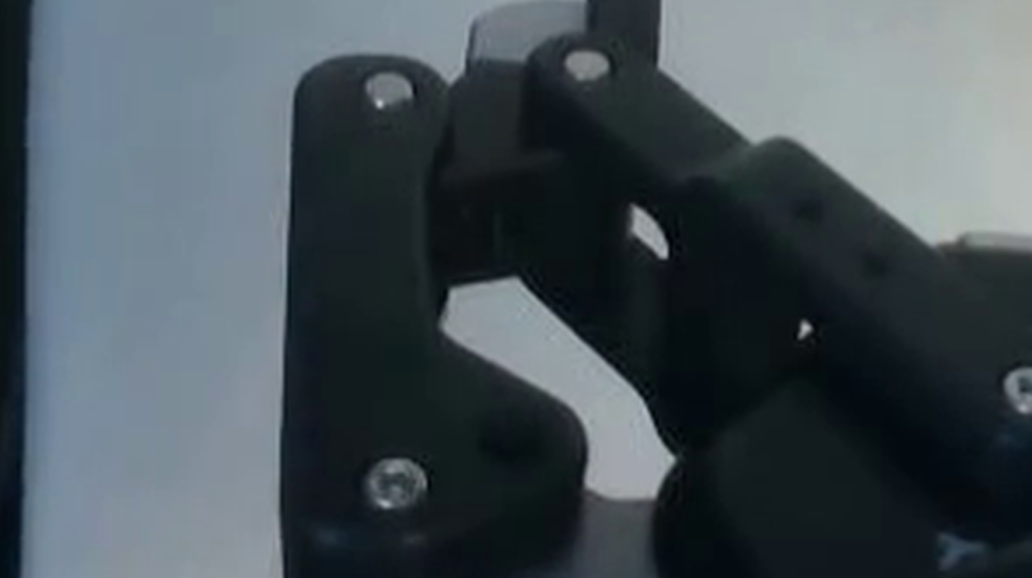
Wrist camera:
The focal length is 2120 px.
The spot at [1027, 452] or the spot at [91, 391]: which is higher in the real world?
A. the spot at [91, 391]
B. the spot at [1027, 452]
B
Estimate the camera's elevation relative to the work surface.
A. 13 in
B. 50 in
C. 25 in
A
